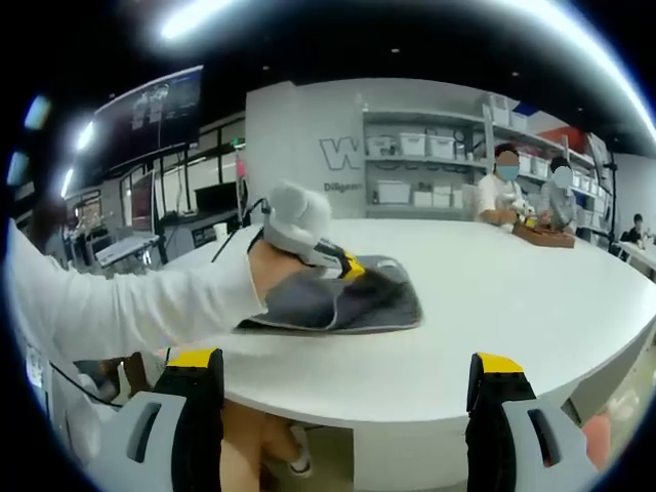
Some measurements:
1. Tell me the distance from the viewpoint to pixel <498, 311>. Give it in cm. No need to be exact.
33 cm
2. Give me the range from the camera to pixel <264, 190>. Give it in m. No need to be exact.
2.87 m
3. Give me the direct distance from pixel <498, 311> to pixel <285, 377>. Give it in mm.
398 mm
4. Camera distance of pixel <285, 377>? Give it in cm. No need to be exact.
24 cm
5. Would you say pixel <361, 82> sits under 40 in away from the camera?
no
